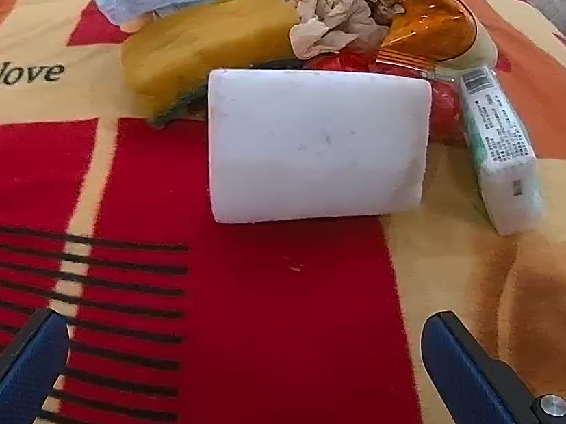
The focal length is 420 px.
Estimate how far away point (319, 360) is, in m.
0.14
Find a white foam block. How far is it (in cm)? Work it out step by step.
Pixel: (298, 144)
Endpoints: (319, 71), (319, 217)
Size in the image = 217 − 71 = 146 px
Real size ≈ 5.6 cm
Distance from the camera = focal length × real size / size in the image = 420 × 5.6 / 146 = 16.1 cm
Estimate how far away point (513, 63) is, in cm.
29.5
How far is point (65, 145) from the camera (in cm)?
20.4
